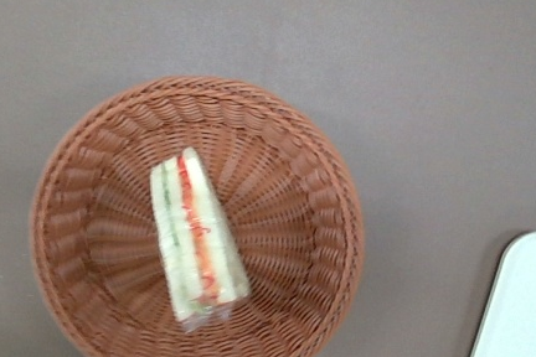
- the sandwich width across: 0.058 m
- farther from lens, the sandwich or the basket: the basket
